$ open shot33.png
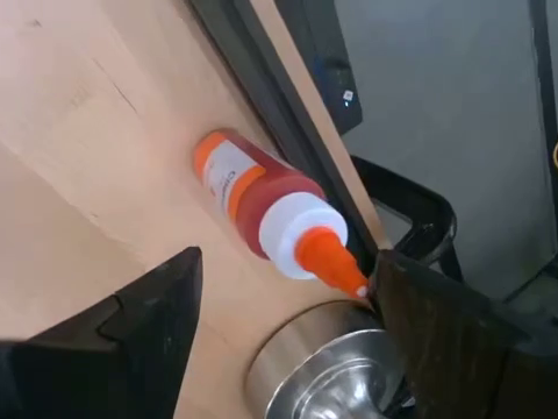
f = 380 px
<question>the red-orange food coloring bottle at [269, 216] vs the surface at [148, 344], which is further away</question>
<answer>I'd go with the red-orange food coloring bottle at [269, 216].</answer>
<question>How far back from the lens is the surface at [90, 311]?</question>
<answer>Estimated at 0.064 m.</answer>
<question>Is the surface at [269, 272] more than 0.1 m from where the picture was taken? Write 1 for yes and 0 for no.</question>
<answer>1</answer>
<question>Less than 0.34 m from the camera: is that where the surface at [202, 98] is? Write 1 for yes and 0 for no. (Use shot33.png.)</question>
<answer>1</answer>
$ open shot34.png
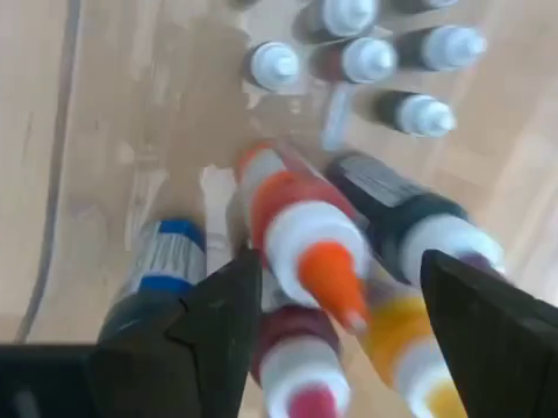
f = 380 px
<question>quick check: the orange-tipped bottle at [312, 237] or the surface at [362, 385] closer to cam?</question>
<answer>That would be the orange-tipped bottle at [312, 237].</answer>
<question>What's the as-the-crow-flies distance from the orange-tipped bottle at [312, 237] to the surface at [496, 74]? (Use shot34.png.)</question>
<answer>They're about 0.167 m apart.</answer>
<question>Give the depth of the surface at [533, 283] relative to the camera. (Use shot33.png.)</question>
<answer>Somewhere near 2.403 m.</answer>
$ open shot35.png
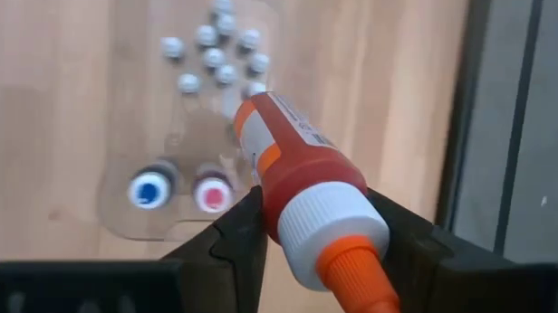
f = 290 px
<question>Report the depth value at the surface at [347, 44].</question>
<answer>0.363 m from the camera.</answer>
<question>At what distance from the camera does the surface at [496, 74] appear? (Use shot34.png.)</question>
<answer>Estimated at 0.201 m.</answer>
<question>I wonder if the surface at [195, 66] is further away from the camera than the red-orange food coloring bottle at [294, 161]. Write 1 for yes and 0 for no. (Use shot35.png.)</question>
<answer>1</answer>
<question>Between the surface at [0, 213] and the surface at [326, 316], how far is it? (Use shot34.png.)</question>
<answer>Around 0.157 m, point to point.</answer>
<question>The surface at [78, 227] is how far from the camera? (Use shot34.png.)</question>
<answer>Its depth is about 0.189 m.</answer>
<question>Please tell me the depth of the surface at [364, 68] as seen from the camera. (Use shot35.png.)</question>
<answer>0.373 m or so.</answer>
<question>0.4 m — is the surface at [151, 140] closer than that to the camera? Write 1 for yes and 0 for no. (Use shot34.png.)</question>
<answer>1</answer>
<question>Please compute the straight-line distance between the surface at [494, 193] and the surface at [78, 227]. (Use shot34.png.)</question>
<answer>That's roughly 0.238 m.</answer>
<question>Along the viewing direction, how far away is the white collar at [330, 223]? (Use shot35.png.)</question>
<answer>That's 0.073 m.</answer>
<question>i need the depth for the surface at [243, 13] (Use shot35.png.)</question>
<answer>Somewhere near 0.327 m.</answer>
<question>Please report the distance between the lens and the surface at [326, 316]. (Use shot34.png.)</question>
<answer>That's 0.146 m.</answer>
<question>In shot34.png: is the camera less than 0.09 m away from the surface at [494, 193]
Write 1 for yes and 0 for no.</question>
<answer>0</answer>
